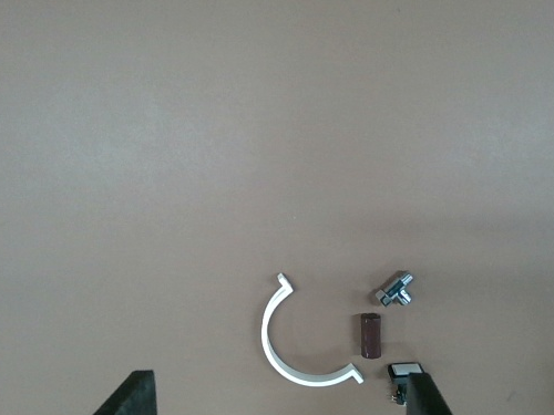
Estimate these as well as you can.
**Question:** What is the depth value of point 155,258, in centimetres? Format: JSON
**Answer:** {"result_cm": 62.4}

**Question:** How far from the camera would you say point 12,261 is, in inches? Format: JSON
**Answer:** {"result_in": 24.7}

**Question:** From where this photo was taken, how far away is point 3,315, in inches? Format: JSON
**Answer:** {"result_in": 24.9}

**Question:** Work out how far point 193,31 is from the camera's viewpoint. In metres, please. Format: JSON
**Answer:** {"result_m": 0.602}

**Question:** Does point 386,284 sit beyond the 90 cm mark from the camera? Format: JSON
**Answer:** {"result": false}

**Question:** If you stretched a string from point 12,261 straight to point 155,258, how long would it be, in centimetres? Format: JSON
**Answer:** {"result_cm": 20.0}

